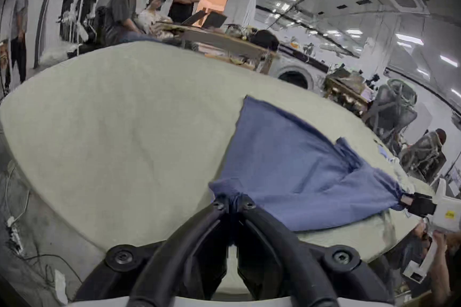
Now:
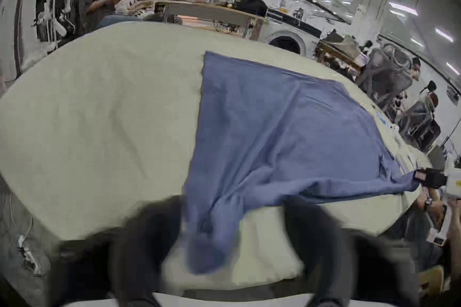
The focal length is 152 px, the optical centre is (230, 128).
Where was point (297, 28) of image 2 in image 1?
[306, 64]
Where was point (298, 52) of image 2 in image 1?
[306, 86]
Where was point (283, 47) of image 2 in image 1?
[293, 82]
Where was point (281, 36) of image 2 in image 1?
[290, 70]
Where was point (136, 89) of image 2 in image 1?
[155, 111]
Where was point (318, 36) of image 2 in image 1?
[325, 72]
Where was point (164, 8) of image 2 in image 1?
[182, 33]
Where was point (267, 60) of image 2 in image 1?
[274, 95]
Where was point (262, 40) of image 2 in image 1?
[272, 74]
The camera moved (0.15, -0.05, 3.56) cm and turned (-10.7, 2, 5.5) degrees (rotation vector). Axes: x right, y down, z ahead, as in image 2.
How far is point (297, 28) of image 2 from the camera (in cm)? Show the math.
In image 1: (306, 64)
Lens distortion: too large to triangulate
Estimated depth ≈ 112.3 cm
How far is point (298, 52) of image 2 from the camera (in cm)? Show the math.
In image 1: (306, 86)
Lens distortion: too large to triangulate
Estimated depth ≈ 131.0 cm
